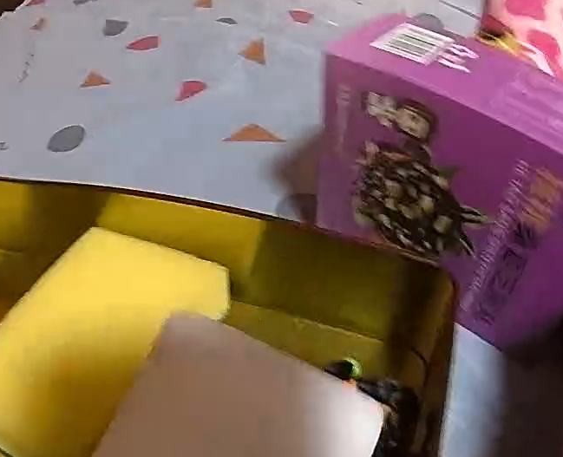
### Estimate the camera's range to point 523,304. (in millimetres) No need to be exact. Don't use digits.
One hundred ninety-three millimetres

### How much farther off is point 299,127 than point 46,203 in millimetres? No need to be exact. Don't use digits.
One hundred four millimetres

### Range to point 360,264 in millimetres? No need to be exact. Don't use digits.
One hundred ninety millimetres

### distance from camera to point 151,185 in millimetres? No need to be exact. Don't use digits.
Two hundred ninety-four millimetres

